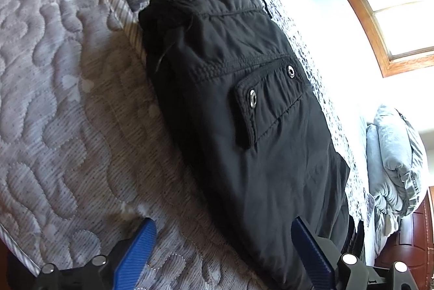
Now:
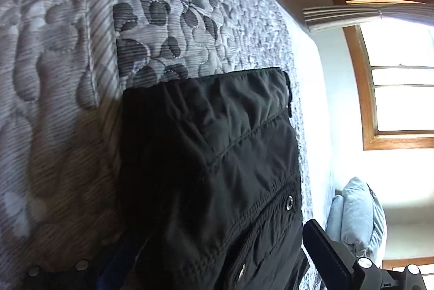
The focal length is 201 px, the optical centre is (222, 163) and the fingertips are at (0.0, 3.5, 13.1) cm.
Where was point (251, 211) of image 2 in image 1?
[249, 59]
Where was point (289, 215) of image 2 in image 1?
[295, 83]
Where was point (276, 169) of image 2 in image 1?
[267, 45]
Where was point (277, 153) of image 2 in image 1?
[264, 35]
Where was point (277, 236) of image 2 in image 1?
[289, 98]
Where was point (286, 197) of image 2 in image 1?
[285, 65]
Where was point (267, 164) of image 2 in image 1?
[257, 41]
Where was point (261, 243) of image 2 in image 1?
[271, 93]
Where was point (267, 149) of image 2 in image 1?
[253, 31]
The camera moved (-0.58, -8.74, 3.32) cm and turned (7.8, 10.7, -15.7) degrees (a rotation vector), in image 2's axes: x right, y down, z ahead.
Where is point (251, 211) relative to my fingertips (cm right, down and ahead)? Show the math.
In image 1: (249, 59)
Lens distortion: too large to triangulate
Depth by eye ≈ 12.2 cm
Right of the camera = (x - centre x) × depth / focal length = (251 - 222) × 12.2 / 201 = 1.8 cm
Down from the camera = (y - centre y) × depth / focal length = (211 - 163) × 12.2 / 201 = 2.9 cm
From the fingertips = (right, down, depth) - fingertips = (1.8, 2.9, 12.2) - (0.0, 3.5, 13.1) = (1.8, -0.6, -0.9) cm
Between the fingers? yes
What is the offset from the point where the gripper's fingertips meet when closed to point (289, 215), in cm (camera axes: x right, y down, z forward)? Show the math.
In image 1: (295, 83)
Lens distortion: too large to triangulate
Depth by eye ≈ 18.8 cm
Right of the camera ≈ 6.6 cm
Down from the camera ≈ 5.1 cm
From the fingertips = (right, down, depth) - fingertips = (6.6, 5.1, 18.8) - (0.0, 3.5, 13.1) = (6.6, 1.6, 5.7) cm
Between the fingers? no
